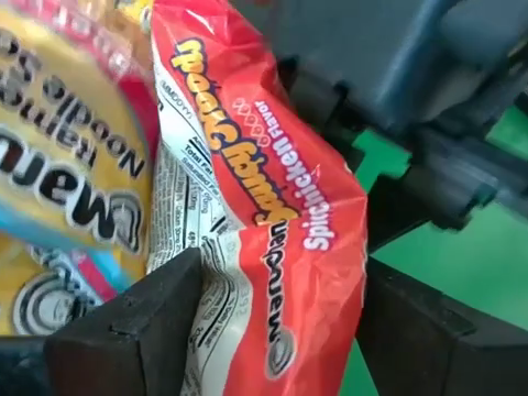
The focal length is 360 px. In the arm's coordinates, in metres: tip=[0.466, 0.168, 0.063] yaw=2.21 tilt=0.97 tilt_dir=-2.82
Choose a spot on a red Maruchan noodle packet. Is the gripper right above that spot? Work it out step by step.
Red Maruchan noodle packet: pixel (260, 197)
Going straight down, the gripper lands at: (272, 263)
Error right in the picture ≈ -0.017 m
Error up in the picture ≈ 0.006 m
Picture right, in the arm's axes = (cos(yaw), sin(yaw)) = (cos(2.21), sin(2.21)) = (-0.597, 0.803)
Picture up, in the arm's axes = (-sin(yaw), cos(yaw)) = (-0.803, -0.597)
Move = error right × picture right + error up × picture up = -0.017 × (-0.597, 0.803) + 0.006 × (-0.803, -0.597) = (0.005, -0.017) m
Target = tip + move = (0.466, 0.168) + (0.005, -0.017) = (0.471, 0.151) m
Distance to move = √(0.005² + (-0.017)²) = 0.018 m
Lined up (within 0.02 m)? 0.018 < 0.02, so yes
